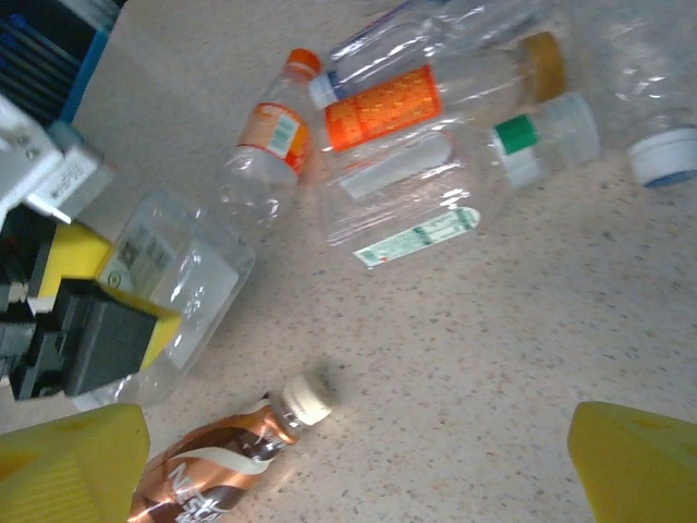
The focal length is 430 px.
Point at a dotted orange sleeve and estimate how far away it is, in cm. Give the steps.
Location: (381, 107)
Edges: (326, 131), (436, 89)
Apparent span = √((436 - 326)² + (131 - 89)²) = 118 px
Physical span ≈ 7.4 cm
Distance from the camera = focal length · physical span / apparent span = 430 · 7.4 / 118 = 27.0 cm
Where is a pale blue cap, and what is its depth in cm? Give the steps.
Location: (664, 156)
Edges: (660, 133), (671, 183)
Apparent span = √((671 - 660)² + (183 - 133)²) = 51 px
Physical span ≈ 2.7 cm
Distance from the camera = focal length · physical span / apparent span = 430 · 2.7 / 51 = 22.8 cm
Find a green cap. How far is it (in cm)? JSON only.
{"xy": [514, 133], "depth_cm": 23.6}
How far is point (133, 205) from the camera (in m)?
0.484
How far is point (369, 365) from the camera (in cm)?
28.2
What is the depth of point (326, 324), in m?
0.308
